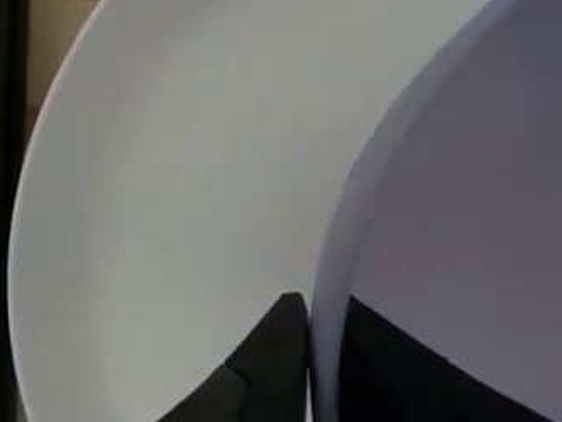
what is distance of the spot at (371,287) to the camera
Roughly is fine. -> Looks like 11 cm.
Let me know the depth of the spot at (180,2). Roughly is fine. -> Depth: 14 cm.
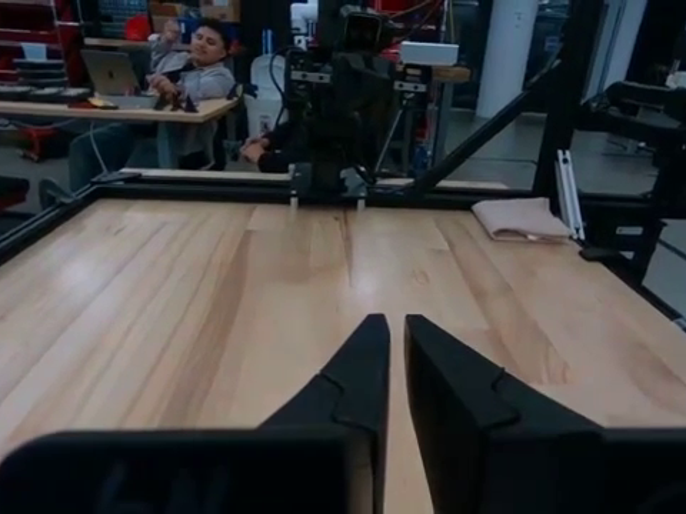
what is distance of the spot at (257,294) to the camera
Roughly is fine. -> Looks like 49 cm.
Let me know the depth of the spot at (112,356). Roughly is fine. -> Depth: 39 cm.
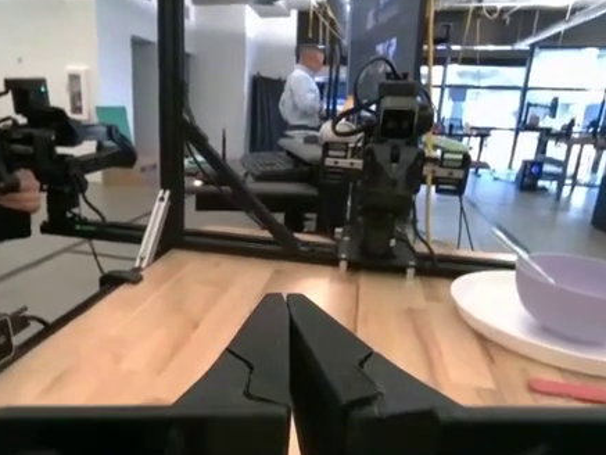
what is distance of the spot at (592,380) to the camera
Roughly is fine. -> Looks like 49 cm.
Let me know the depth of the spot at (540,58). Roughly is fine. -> Depth: 559 cm.
